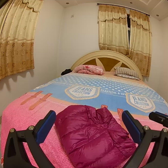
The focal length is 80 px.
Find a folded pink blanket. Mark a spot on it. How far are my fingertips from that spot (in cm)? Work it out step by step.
Where the fingertips would meet: pixel (88, 108), depth ≈ 13.1 cm
Folded pink blanket: pixel (90, 69), depth ≈ 143.3 cm
Forward = object depth − fingertip depth = 143.3 − 13.1 = 130.2 cm
Right of the fingertips ≈ 4.2 cm
Down from the fingertips ≈ -36.7 cm
Straight-line distance = √(forward² + right² + down²) = √(130.2² + 4.2² + (-36.7)²) = 135.3 cm
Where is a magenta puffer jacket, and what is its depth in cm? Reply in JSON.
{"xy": [93, 134], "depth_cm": 24.1}
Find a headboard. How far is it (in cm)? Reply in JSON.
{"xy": [106, 55], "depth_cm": 177.1}
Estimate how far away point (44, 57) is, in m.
1.503
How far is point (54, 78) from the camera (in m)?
2.069
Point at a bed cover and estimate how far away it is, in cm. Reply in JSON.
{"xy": [25, 122], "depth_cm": 27.6}
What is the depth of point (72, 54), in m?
1.955
